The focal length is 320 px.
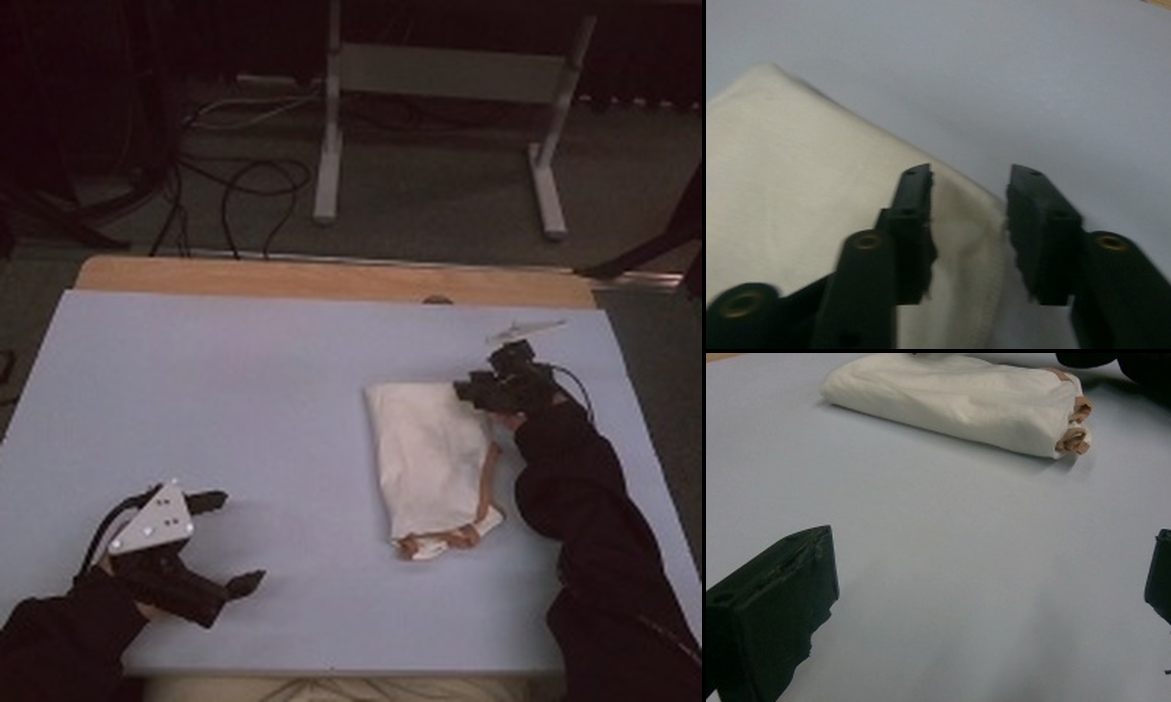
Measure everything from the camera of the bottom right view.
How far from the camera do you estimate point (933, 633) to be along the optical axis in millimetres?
141

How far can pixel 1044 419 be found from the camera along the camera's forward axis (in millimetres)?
214

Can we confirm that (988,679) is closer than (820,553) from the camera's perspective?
No

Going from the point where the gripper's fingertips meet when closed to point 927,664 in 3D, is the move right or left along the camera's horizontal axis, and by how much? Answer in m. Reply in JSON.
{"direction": "left", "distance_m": 0.022}

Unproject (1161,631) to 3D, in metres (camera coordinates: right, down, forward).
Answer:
(0.105, 0.049, 0.140)

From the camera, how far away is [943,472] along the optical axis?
0.734 ft

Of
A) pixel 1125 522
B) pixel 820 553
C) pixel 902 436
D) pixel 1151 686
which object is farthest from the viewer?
pixel 902 436

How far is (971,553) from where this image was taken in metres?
0.173

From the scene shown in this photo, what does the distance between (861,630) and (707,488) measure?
14.6 centimetres

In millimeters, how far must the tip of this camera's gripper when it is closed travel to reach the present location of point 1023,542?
73

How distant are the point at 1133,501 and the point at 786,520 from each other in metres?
0.222

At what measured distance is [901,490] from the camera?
0.686ft

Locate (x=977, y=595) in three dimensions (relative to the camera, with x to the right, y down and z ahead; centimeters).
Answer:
(1.9, 3.3, 15.5)

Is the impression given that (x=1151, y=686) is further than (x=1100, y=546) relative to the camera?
No

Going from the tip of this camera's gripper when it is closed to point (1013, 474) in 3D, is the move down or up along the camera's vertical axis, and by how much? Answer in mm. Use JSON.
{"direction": "up", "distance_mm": 46}

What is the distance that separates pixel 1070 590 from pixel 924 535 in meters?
0.084

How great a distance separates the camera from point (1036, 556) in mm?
172

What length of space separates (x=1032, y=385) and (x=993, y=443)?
5.7cm

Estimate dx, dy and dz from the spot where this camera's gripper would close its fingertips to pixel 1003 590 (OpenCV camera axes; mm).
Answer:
(15, 24, 44)

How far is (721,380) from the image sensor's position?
1.060 feet

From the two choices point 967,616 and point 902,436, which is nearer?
point 967,616

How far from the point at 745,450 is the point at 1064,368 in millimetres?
362

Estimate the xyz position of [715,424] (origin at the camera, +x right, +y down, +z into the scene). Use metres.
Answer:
(-0.177, -0.082, 0.263)

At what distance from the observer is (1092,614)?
14.7cm

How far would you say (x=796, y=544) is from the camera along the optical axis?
8.1 centimetres

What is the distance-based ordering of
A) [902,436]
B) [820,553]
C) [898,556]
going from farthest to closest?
[902,436] > [898,556] > [820,553]

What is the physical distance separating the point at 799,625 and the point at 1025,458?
8.15 inches
